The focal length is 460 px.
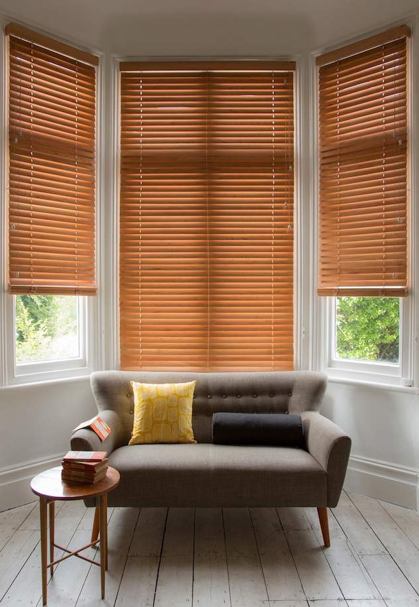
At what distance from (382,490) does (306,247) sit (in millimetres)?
1759

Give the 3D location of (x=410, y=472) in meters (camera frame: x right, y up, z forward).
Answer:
(1.29, -1.09, 2.99)

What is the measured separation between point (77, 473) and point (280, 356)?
1.78 meters

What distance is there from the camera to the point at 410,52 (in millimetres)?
3041

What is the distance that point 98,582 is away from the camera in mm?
2150

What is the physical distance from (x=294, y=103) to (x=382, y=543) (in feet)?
9.80

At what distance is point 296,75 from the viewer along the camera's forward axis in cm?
347

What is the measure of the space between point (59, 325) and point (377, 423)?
7.66 ft

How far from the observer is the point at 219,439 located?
9.21ft

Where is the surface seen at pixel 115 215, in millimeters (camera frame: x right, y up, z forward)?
(-706, 656, 3457)

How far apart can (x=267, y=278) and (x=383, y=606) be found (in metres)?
2.11

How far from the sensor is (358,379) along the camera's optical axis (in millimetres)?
3271

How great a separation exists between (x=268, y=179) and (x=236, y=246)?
56 cm

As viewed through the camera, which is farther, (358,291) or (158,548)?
(358,291)

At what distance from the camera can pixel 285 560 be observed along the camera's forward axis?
7.69ft

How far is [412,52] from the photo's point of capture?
9.93 feet

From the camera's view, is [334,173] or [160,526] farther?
[334,173]

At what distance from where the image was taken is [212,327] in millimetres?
3434

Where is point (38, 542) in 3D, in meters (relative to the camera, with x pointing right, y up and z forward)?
(-0.93, -1.30, 2.51)

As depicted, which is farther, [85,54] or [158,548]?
[85,54]

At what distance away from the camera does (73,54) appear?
329 cm
